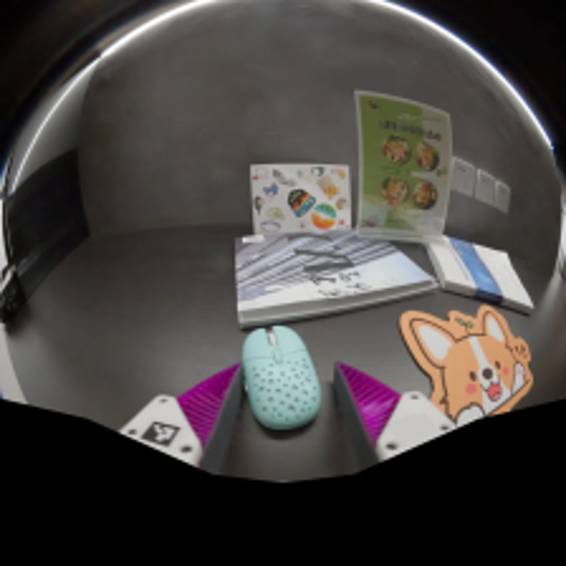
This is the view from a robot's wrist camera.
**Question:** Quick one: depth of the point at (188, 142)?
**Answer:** approx. 41.5 cm

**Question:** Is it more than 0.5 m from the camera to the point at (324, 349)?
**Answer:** no

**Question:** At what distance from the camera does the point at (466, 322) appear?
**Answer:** approx. 23.1 cm

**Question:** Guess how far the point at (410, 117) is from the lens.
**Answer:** approx. 27.4 cm

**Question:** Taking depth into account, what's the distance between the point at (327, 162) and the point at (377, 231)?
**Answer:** approx. 18.4 cm

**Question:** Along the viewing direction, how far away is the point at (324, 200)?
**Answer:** approx. 44.3 cm

